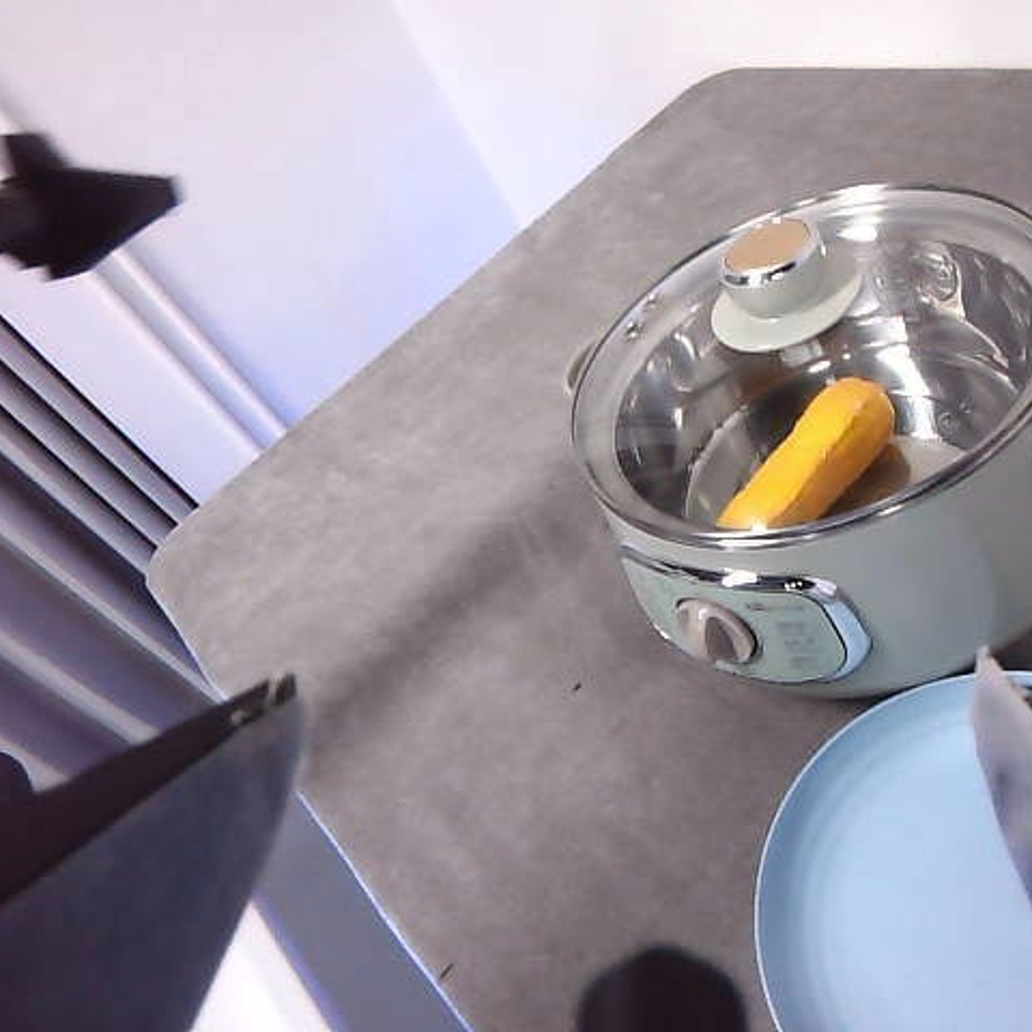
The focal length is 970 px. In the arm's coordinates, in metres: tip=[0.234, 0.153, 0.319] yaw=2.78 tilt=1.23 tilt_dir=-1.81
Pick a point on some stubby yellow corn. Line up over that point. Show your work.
Stubby yellow corn: pixel (807, 452)
Going straight down, the gripper lands: below the image
Gap right in the image ≈ 0.012 m
Gap up in the image ≈ 0.297 m
Image right, in the arm's axes = (cos(yaw), sin(yaw)) = (cos(2.78), sin(2.78)) = (-0.935, 0.354)
Image up, in the arm's axes = (-sin(yaw), cos(yaw)) = (-0.354, -0.935)
Move = gap right × image right + gap up × image up = 0.012 × (-0.935, 0.354) + 0.297 × (-0.354, -0.935) = (-0.116, -0.273) m
New position = tip + move = (0.234, 0.153) + (-0.116, -0.273) = (0.118, -0.120) m
Length of the move = √((-0.116)² + (-0.273)²) = 0.297 m
Lined up before moving (within 0.02 m)? 0.297 ≥ 0.02, so no
